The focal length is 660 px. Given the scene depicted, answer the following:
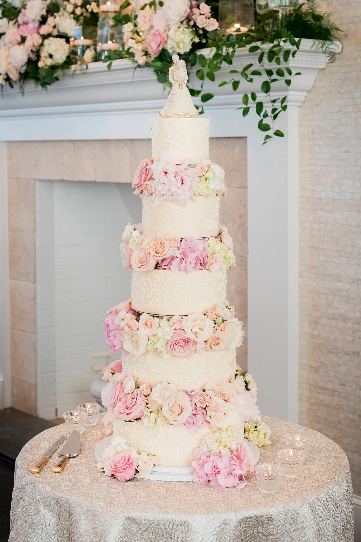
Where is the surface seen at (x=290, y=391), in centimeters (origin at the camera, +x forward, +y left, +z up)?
(299, -50, -55)

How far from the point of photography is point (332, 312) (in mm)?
2869

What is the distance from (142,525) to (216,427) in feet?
1.21

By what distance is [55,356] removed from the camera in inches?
182

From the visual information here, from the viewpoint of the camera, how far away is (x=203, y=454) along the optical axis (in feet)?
6.04

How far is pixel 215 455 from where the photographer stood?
71.9 inches

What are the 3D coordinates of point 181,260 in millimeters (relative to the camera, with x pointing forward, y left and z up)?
(1866, -2, 30)

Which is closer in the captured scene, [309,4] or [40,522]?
[40,522]

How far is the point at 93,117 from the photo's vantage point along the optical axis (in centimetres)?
382

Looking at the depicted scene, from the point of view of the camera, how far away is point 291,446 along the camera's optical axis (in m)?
2.04

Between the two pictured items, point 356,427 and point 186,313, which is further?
point 356,427

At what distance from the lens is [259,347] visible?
3066 mm

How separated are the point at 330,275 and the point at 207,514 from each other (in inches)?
58.2

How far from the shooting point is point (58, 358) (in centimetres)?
464

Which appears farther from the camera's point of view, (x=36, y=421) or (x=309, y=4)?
(x=36, y=421)

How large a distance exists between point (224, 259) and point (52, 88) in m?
2.37

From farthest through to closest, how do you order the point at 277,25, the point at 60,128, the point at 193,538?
the point at 60,128, the point at 277,25, the point at 193,538

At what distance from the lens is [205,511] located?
64.9 inches

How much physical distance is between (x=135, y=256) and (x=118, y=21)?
1.80 m

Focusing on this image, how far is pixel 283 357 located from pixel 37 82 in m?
2.12

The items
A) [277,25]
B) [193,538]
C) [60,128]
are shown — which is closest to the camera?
[193,538]

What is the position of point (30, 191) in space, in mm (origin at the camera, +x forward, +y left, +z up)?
(4445, 1015, 537)

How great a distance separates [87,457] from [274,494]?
1.96 ft
